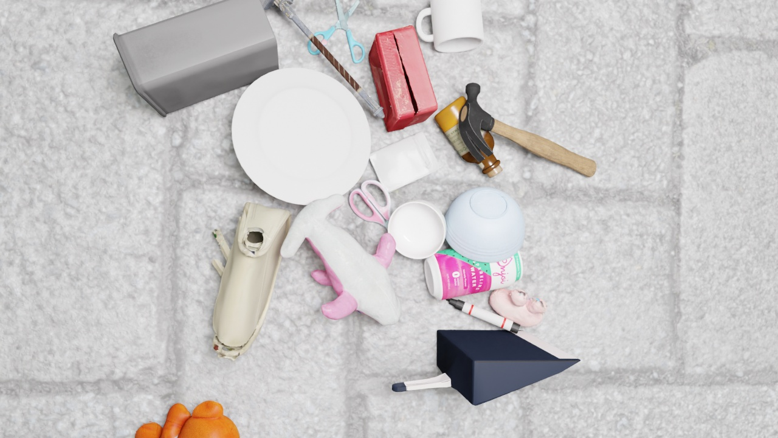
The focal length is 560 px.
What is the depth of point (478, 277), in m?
0.98
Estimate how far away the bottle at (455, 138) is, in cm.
103.8
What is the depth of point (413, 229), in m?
0.97
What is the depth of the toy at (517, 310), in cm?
103.1
